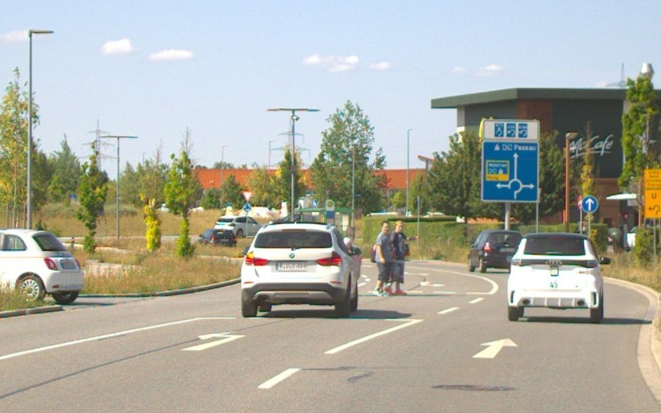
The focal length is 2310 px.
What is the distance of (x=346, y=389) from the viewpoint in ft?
69.7

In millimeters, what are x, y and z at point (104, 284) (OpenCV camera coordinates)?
(-4539, 1560, 46394)

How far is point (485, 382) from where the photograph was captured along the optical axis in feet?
73.4

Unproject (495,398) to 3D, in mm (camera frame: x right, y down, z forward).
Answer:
(1445, 1672, 20297)

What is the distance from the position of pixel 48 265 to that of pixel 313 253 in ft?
33.5

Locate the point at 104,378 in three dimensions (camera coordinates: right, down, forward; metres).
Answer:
(-2.14, 1.63, 21.88)

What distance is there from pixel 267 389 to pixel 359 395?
35.5 inches

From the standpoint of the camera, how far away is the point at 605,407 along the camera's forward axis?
19.6 m

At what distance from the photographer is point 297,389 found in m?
20.8

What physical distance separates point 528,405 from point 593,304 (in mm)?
17812

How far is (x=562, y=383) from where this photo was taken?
22457 millimetres

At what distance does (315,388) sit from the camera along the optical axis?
69.5 feet

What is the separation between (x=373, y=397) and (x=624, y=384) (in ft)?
10.9

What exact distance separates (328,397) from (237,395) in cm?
81

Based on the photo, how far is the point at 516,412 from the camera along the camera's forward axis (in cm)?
1876

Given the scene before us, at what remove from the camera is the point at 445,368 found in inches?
966

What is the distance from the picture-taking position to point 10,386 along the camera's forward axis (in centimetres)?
2084
